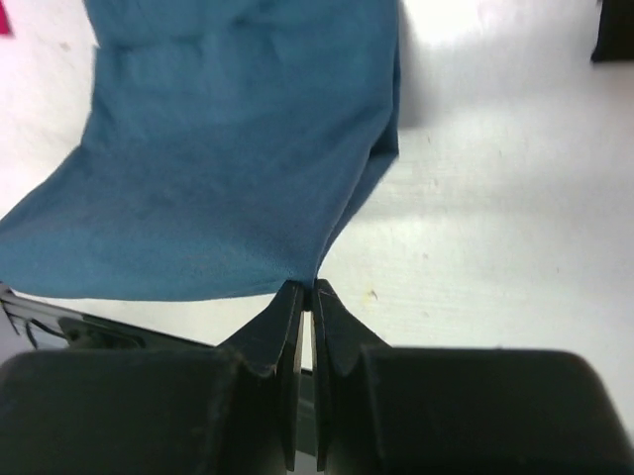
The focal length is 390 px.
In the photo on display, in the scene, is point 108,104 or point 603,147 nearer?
point 603,147

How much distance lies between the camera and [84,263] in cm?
24.3

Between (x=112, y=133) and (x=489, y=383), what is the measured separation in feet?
1.354

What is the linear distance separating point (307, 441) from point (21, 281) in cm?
35.7

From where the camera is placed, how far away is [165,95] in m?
0.329

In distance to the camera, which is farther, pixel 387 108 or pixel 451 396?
pixel 387 108

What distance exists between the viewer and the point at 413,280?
0.309 meters

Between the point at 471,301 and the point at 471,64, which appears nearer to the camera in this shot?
the point at 471,64

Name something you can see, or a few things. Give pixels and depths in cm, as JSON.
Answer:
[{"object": "cloth", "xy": [228, 149], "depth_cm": 29.0}]

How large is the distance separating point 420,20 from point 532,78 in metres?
0.073

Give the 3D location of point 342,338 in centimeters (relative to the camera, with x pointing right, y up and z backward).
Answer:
(0.6, -2.2, -8.4)

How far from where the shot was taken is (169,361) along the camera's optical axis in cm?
3.1

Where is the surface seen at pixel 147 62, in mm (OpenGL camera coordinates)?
(-144, 148, -327)

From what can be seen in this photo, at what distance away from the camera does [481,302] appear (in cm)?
29.1

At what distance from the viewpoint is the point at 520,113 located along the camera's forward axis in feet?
0.745

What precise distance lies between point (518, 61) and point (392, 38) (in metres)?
0.073

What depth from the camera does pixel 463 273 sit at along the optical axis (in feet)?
0.943

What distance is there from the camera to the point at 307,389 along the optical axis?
0.419 meters
